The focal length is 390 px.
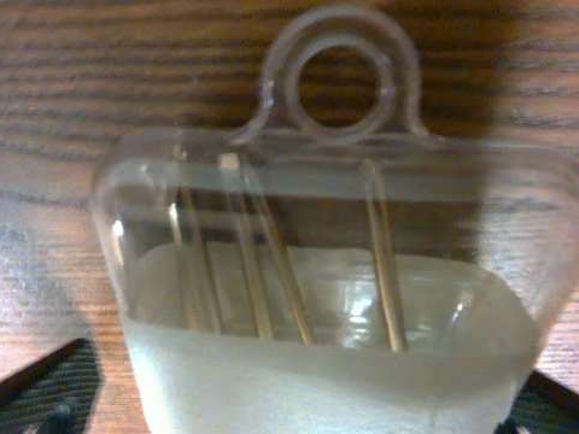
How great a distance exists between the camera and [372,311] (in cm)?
8.4

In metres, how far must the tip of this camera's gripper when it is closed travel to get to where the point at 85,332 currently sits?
0.047

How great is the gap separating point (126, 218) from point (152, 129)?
19mm

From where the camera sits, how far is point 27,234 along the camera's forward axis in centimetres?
8.3

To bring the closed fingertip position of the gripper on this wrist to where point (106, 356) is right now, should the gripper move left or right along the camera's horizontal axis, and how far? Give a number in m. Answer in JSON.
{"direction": "left", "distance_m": 0.043}

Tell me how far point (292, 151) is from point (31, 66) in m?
0.050

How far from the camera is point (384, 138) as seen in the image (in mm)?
72

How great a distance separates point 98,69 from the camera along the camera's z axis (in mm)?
69

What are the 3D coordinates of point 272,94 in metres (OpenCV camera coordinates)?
(-0.003, -0.022, 0.071)

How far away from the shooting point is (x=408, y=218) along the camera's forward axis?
7.9cm

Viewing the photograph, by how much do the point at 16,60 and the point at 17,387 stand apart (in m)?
0.059

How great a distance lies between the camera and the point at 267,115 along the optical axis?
2.84 inches

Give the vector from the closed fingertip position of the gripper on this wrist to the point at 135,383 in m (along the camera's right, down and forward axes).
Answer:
(-0.037, 0.010, 0.008)

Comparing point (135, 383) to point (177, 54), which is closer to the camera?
point (177, 54)

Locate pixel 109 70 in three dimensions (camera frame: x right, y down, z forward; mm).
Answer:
(-33, -27, 69)

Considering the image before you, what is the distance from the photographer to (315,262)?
0.081 meters

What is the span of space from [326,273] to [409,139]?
0.031m

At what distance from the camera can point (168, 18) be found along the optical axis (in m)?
0.066

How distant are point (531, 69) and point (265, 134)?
1.90 inches

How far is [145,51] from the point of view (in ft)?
0.224

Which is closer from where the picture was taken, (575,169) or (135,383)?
(575,169)

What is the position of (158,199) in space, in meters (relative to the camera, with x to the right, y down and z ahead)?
(-0.026, -0.003, 0.076)

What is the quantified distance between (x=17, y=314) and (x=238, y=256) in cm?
6.0
